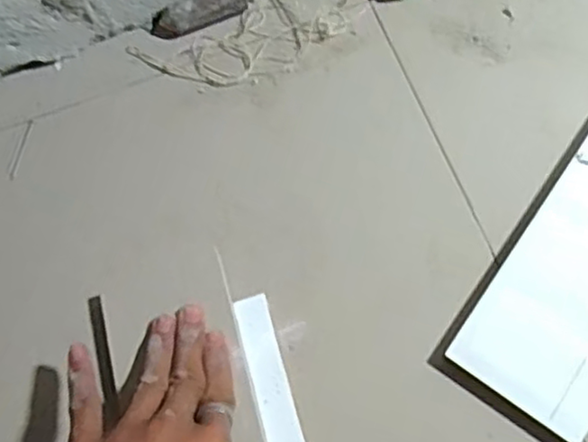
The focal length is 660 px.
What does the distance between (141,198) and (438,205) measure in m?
0.22

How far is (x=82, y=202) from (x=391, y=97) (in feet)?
0.80

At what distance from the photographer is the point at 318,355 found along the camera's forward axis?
44.8 centimetres

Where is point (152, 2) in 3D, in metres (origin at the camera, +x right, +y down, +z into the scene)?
(-0.109, -0.172, 0.531)

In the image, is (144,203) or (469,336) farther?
(144,203)

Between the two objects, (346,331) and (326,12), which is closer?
(346,331)

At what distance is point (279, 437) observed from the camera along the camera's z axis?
1.393 ft

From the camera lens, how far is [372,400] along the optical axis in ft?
1.42

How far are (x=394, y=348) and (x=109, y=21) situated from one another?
33.4cm

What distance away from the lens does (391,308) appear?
0.45 m

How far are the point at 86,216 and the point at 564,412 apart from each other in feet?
1.19

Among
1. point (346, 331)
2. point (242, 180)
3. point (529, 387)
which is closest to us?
point (529, 387)

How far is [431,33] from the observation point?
1.682ft

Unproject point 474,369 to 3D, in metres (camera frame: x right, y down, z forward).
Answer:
(0.116, 0.095, 0.413)

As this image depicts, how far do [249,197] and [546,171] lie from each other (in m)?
0.22

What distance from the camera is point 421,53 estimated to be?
0.51 metres

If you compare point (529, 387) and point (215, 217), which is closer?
point (529, 387)

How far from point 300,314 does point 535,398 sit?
164 mm

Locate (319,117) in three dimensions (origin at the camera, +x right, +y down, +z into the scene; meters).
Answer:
(0.020, -0.079, 0.504)

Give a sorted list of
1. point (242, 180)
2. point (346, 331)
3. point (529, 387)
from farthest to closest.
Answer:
point (242, 180)
point (346, 331)
point (529, 387)

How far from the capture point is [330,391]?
0.44 meters

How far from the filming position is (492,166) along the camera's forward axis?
0.47 meters

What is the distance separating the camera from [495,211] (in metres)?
0.46
